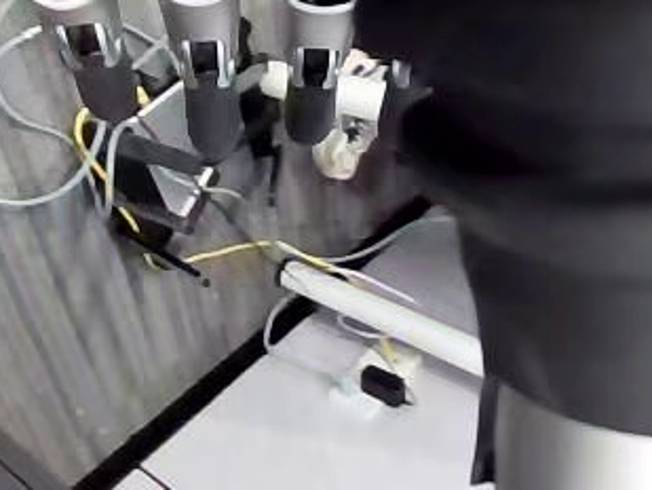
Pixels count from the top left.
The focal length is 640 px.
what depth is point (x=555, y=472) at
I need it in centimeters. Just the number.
6.3

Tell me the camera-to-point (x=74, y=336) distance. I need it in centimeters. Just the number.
80.3

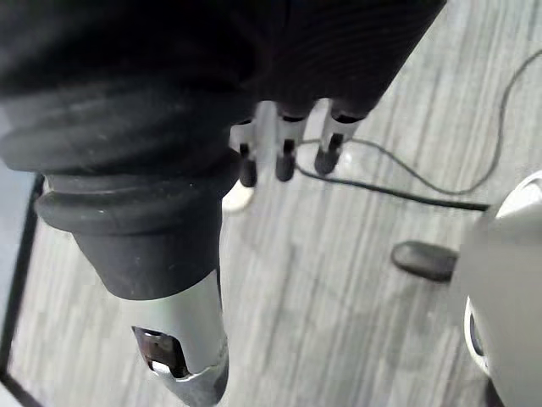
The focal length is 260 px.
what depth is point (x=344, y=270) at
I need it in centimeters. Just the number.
54.7

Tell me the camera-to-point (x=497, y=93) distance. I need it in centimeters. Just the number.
46.1

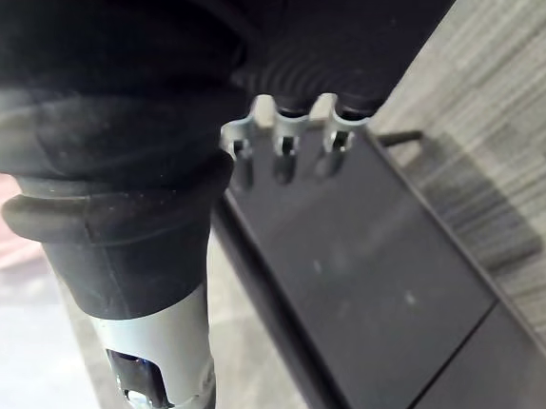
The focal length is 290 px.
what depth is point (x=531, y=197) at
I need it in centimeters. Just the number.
54.5

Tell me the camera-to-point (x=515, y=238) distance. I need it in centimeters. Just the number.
58.4

